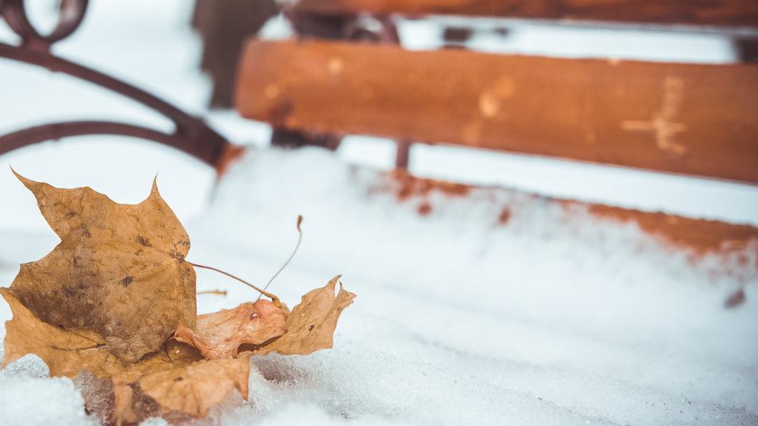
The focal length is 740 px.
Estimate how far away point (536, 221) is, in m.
0.570
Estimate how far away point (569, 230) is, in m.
0.558
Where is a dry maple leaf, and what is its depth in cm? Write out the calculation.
Position in the image: (146, 309)
Opposite edges: (21, 269), (329, 347)
Apparent size = √((329 - 21)² + (347 - 269)²) = 318 px
Physical size ≈ 14.1 cm
Distance from the camera = focal length × physical size / apparent size = 740 × 14.1 / 318 = 32.8 cm
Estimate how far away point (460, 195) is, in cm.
60.1
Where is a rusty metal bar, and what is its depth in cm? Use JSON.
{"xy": [35, 138], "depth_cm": 59.3}
